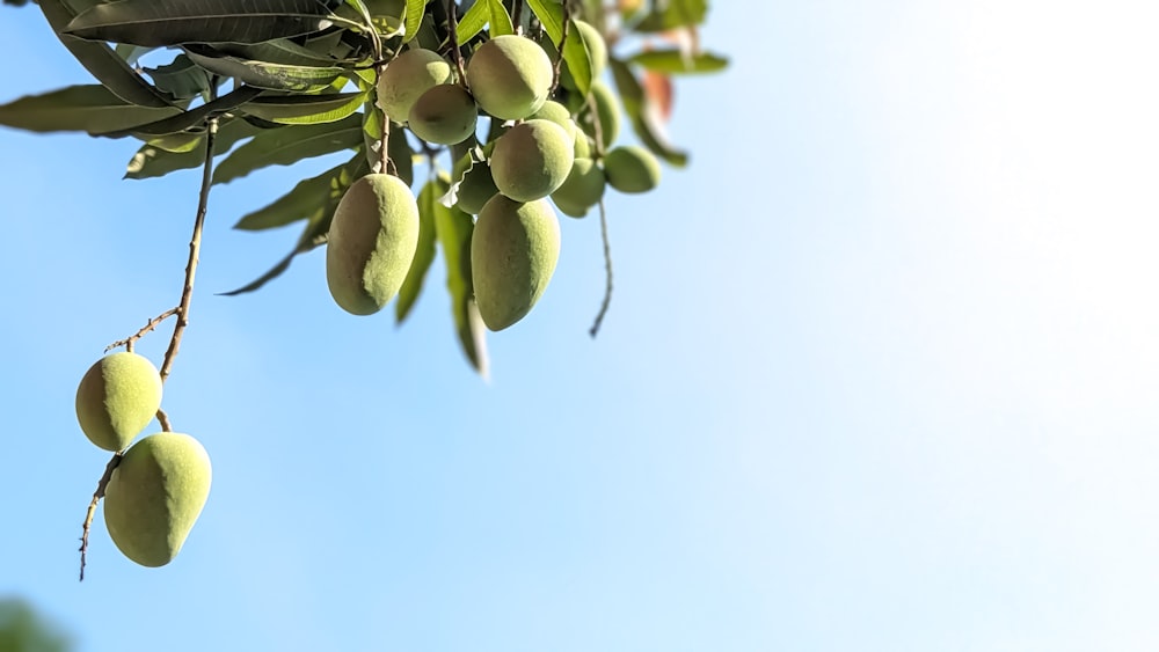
**Question:** Length of the twig at pixel [177, 328], in millimeters? No need to be exact.
**Answer:** 298 millimetres.

**Question:** How long is the unripe mango at pixel [371, 243] at its longest point, in millimeters? No need to be exact.
**Answer:** 82 millimetres.

**Question:** Find the distance between the twig at pixel [177, 328] and the camera. Report lengths in millimeters. No need to be exact.
**Answer:** 949 millimetres.

